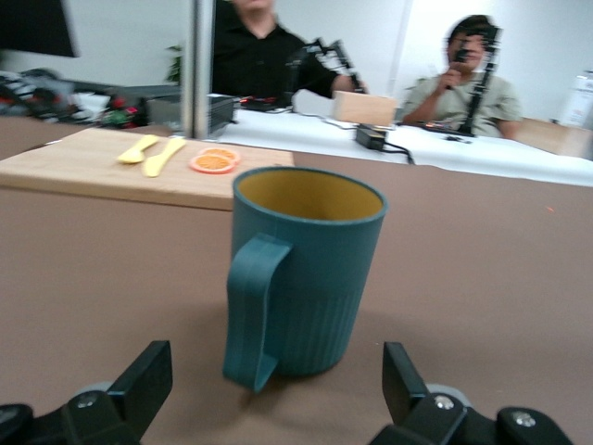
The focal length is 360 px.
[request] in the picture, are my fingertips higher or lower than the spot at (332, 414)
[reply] The fingertips are higher in the picture.
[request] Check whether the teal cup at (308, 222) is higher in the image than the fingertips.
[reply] Yes.
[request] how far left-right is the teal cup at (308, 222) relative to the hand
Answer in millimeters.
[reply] 14 mm right, roughly.
